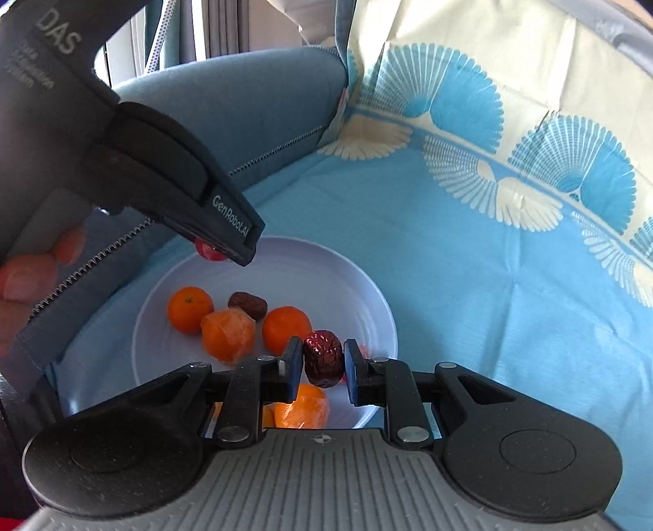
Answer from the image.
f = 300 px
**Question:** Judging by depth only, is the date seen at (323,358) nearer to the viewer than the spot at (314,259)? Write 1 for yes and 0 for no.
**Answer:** 1

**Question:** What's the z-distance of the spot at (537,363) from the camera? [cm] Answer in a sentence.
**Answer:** The camera is 22.8 centimetres from the spot at (537,363).

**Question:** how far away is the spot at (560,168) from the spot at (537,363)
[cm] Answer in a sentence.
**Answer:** It comes to 37.2 centimetres.

